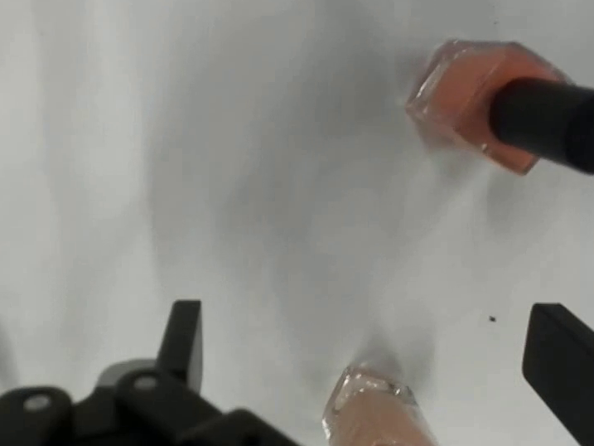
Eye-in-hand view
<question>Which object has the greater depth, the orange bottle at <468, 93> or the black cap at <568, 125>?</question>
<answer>That would be the orange bottle.</answer>
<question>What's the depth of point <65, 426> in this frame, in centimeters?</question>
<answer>About 10.0 centimeters from the camera.</answer>
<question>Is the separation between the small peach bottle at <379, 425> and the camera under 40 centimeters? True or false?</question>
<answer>True.</answer>
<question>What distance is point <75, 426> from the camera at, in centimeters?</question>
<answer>Close to 10.5 centimeters.</answer>
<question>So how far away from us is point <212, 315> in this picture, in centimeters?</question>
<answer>Depth: 21.9 centimeters.</answer>
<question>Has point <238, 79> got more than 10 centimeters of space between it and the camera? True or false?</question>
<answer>True.</answer>
